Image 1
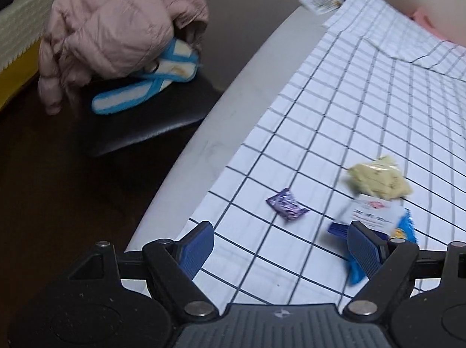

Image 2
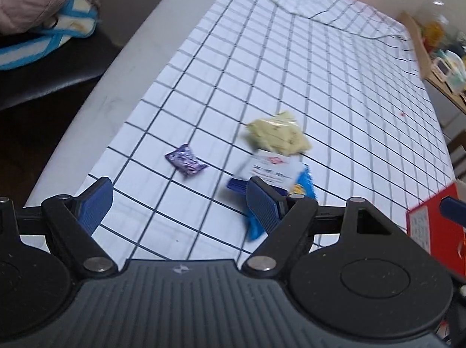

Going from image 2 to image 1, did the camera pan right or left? left
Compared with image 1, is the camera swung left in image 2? no
